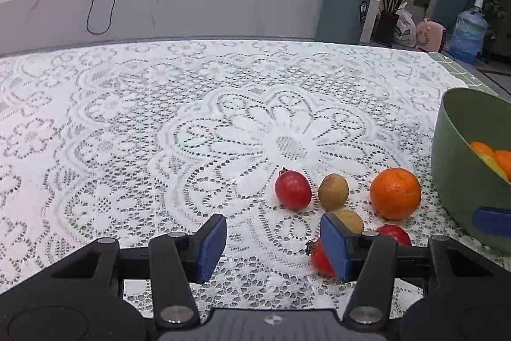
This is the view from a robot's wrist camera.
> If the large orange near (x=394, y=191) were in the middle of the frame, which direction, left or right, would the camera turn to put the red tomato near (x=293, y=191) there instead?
left
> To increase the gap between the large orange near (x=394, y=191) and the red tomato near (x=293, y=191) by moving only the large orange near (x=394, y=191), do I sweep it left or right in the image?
right
